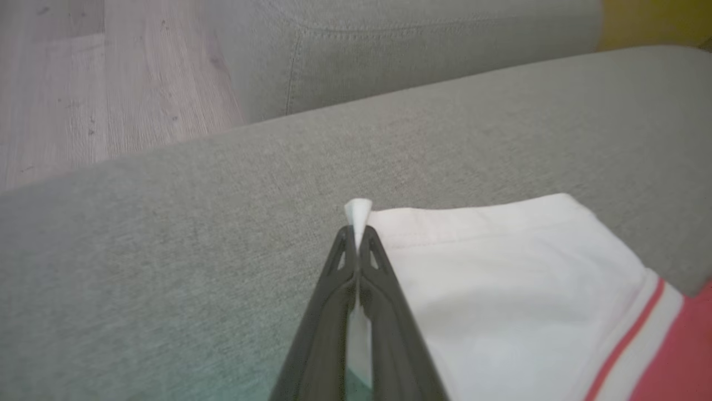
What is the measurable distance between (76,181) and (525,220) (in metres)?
0.217

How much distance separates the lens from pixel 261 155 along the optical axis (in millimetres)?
140

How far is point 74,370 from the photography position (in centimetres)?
8.3

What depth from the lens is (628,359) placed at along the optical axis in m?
0.098

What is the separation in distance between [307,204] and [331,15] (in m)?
0.222

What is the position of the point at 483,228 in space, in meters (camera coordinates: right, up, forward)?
(0.059, -0.007, 0.126)

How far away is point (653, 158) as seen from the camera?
0.558ft

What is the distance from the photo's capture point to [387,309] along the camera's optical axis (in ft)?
0.227

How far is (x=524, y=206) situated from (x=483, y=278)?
0.052 metres

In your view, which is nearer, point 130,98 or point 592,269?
point 592,269

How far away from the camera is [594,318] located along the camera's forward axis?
0.343 ft

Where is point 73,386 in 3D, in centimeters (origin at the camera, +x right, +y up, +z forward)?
(-9.0, -5.6, 8.1)

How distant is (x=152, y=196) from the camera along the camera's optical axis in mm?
121

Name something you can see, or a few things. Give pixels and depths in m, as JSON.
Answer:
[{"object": "cushion", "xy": [245, 373], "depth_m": 0.088}]

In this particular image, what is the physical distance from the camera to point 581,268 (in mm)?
114

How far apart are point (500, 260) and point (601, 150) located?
4.89 inches

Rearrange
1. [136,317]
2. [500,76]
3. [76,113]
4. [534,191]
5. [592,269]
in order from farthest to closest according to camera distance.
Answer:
1. [76,113]
2. [500,76]
3. [534,191]
4. [592,269]
5. [136,317]
